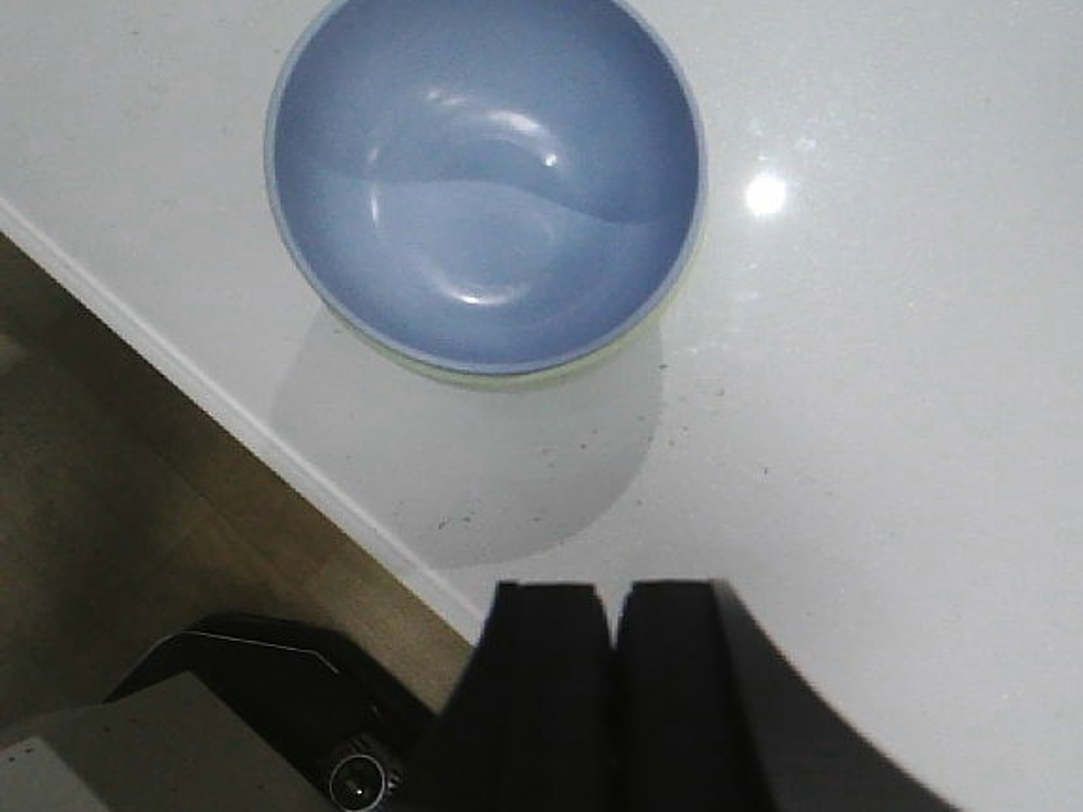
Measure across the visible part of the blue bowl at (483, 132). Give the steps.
Physical size ≈ 13.4 cm
Edges: (268, 173), (699, 173)
Size in the image = 699 − 268 = 431 px
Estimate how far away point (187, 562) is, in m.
1.015
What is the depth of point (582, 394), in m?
0.342
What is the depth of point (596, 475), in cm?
33.2
